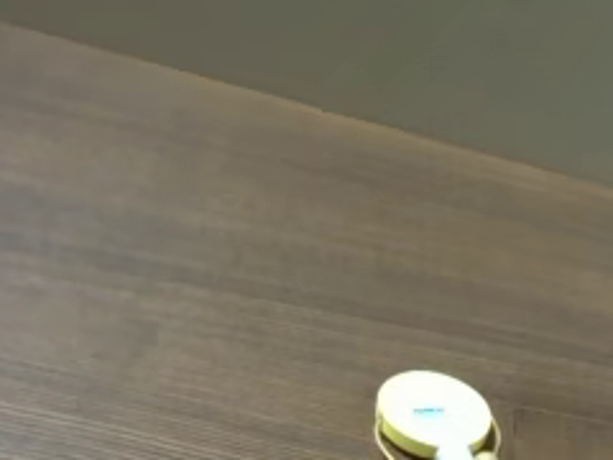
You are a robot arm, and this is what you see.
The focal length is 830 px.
> Need depth of point [261, 269] from the camera.
~42.8cm
> What distance separates point [348, 261] from the camera?
~44.9cm
> Please identify which of point [295, 256] and point [420, 139] is nearest the camera.
point [295, 256]
> Of point [489, 417] and point [231, 141], which is a longer way from the camera?
point [231, 141]
